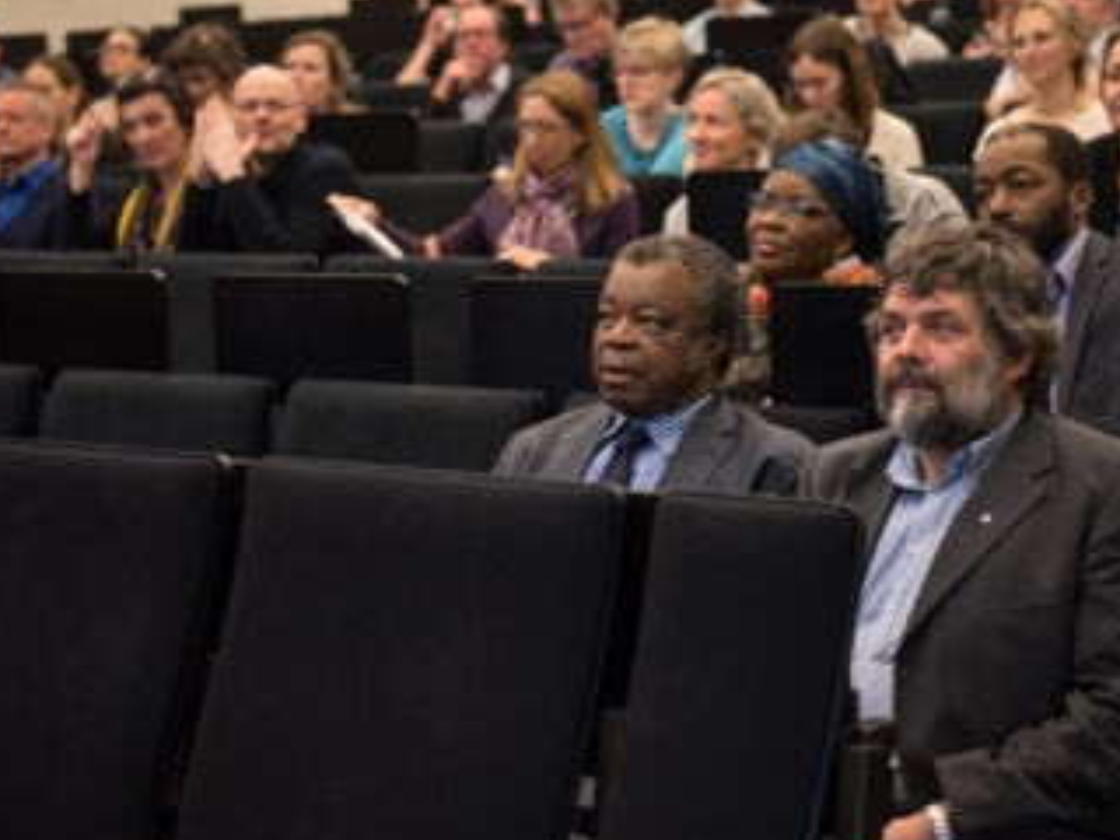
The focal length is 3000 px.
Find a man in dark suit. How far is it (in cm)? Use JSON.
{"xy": [663, 386], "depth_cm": 452.0}
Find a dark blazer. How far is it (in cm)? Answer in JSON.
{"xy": [691, 467], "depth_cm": 444.7}
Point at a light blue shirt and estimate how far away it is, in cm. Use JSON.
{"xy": [908, 561], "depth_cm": 399.9}
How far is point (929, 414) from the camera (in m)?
4.002
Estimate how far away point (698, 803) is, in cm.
349.8
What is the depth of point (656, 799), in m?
3.514
